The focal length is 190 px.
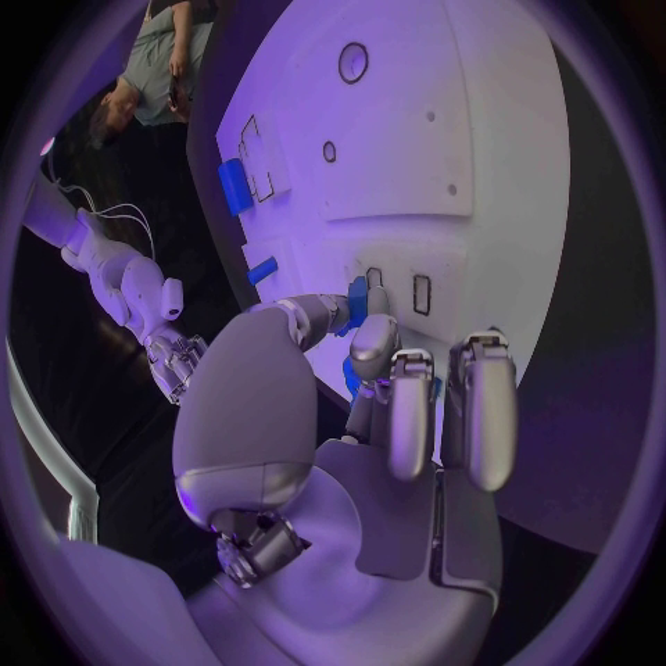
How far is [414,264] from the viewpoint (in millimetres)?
109

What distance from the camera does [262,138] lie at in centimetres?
12.5

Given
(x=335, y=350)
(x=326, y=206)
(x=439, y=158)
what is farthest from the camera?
(x=335, y=350)

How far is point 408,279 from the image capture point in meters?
0.12

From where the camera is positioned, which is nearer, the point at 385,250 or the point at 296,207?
the point at 385,250

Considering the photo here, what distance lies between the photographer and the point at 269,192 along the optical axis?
14.9 centimetres

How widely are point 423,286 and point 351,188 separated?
7.1 cm

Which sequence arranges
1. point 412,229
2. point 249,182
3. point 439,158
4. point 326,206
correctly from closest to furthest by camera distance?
point 439,158, point 412,229, point 326,206, point 249,182

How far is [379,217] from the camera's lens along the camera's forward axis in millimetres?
116

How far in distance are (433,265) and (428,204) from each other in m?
0.03

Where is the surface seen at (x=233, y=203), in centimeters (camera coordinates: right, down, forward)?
(-12.5, -12.9, 19.1)

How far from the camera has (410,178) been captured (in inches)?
3.32

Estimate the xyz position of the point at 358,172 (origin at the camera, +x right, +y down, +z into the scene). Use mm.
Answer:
(14, -82, 103)

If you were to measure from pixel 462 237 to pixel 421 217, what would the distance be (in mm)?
26

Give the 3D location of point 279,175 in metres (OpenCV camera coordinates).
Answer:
(-0.051, -0.116, 0.145)

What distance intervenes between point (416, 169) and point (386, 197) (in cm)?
2.4

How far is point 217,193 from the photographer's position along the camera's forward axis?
287 millimetres

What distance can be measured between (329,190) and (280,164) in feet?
0.21

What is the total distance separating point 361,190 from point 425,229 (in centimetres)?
4.5

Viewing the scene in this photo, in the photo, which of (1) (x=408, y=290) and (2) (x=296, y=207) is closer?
(1) (x=408, y=290)

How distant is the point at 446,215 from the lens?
0.09 m

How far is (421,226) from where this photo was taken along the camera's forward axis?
100 millimetres

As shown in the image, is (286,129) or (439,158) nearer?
(439,158)
